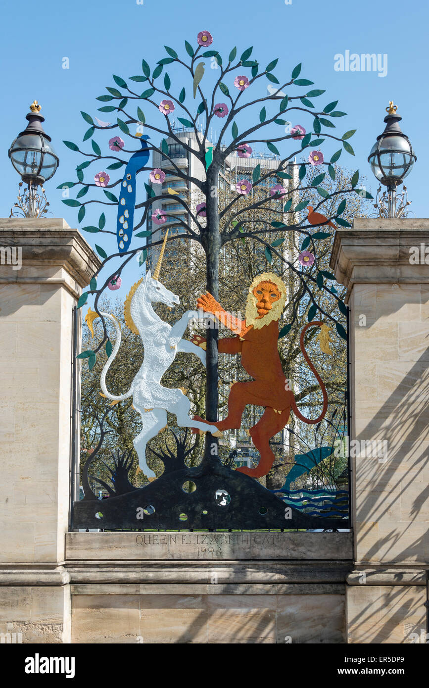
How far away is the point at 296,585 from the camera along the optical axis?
24.8 feet

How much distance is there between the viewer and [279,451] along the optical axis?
513 inches

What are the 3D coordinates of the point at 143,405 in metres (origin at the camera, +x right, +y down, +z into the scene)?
(-0.79, 0.68, 7.99)

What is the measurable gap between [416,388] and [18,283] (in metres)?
4.43

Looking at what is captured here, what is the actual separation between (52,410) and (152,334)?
1.39 metres

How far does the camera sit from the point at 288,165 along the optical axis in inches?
334

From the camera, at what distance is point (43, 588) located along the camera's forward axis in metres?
7.43

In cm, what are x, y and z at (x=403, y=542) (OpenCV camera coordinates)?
(193, 203, 739)

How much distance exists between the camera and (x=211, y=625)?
24.9 feet

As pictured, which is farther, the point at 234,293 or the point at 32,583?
the point at 234,293

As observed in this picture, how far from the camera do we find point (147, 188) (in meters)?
8.57

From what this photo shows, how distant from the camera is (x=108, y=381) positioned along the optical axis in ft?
56.6

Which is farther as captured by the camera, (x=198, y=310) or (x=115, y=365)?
(x=115, y=365)

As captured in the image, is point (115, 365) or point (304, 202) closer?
point (304, 202)

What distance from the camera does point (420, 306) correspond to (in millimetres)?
7727

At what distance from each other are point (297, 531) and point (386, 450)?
1.30m

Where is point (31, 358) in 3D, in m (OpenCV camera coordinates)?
(-1.98, 0.16, 7.83)

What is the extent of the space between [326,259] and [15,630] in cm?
1103

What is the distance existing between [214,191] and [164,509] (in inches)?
143

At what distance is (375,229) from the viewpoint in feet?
25.1
